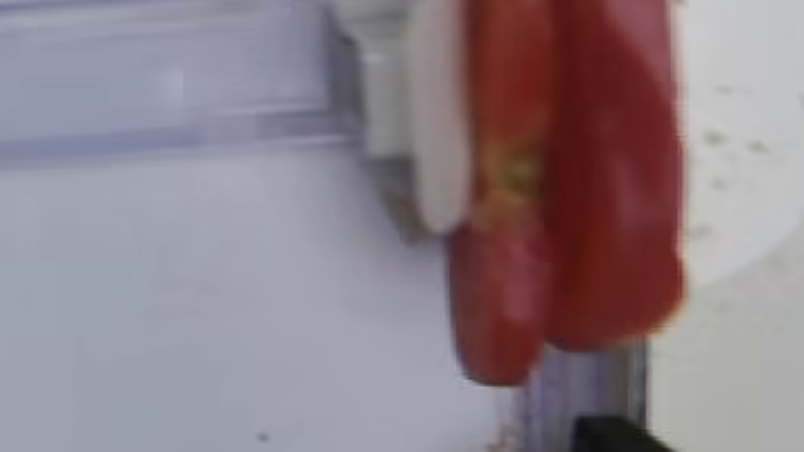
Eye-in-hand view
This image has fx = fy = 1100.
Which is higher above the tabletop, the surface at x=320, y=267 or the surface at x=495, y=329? the surface at x=495, y=329
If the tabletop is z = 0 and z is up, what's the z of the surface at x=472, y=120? 5.1 cm
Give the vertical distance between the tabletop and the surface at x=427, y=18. 4.6 cm
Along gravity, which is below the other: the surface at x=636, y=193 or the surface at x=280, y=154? the surface at x=280, y=154
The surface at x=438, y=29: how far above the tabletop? 4.7 cm
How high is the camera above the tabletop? 22.4 cm
